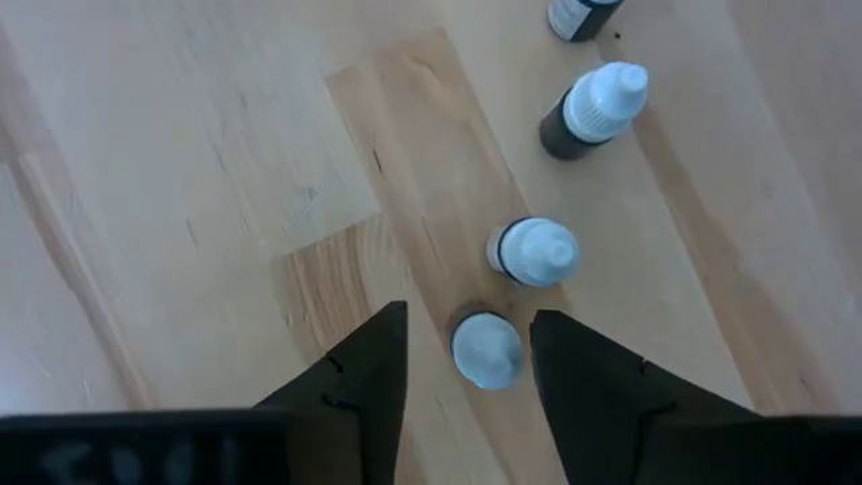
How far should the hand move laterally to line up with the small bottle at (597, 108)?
Right 2.9 cm
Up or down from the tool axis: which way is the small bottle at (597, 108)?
Up
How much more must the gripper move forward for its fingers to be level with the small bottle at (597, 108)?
1.4 cm
